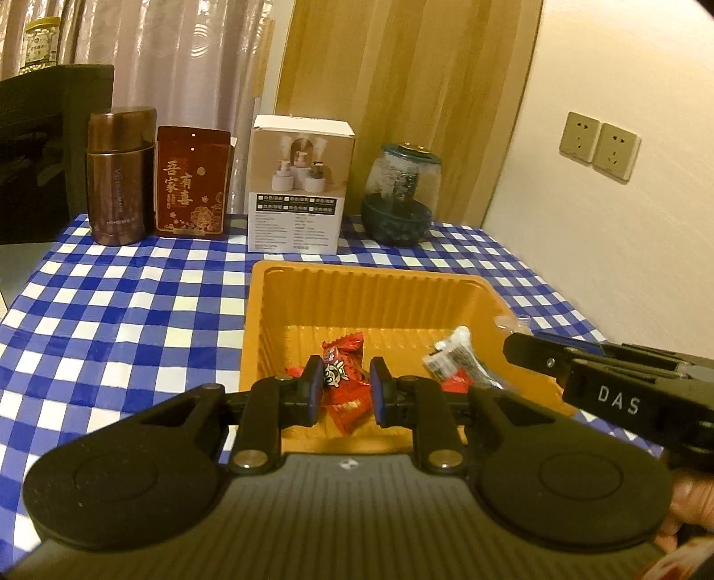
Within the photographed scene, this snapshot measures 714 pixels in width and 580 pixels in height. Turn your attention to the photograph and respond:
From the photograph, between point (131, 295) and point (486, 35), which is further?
point (486, 35)

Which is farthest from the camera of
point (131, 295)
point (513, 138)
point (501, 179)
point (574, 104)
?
point (501, 179)

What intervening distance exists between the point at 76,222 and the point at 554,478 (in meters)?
0.64

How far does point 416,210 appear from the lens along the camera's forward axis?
52.8 centimetres

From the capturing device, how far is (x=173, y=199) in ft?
1.37

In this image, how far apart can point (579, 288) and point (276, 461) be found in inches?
24.37

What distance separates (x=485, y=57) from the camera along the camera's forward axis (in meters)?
0.51

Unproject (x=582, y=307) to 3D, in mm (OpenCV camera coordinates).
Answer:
(421, 46, 493)

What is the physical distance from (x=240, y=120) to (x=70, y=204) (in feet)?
2.69

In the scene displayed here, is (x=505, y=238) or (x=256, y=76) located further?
(x=256, y=76)

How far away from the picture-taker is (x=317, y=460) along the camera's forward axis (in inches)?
2.36

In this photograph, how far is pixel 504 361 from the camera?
312 mm

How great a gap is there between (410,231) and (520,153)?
342 millimetres

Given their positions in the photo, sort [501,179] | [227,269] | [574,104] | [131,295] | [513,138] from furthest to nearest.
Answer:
[501,179] → [513,138] → [574,104] → [227,269] → [131,295]

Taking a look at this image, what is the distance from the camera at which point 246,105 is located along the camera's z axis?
3.646 feet

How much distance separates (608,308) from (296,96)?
2.068ft

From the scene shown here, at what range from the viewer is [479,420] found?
0.269 feet

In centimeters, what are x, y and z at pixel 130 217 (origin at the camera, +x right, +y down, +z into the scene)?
(-30.9, -9.2, 39.4)

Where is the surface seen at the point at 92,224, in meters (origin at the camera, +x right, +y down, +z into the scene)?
(-0.374, -0.085, 0.376)

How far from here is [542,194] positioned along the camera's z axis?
57.4 centimetres

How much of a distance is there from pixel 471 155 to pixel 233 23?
41.12 inches

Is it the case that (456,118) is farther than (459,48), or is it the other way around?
(456,118)

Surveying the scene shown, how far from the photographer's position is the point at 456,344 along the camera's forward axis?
1.061 feet
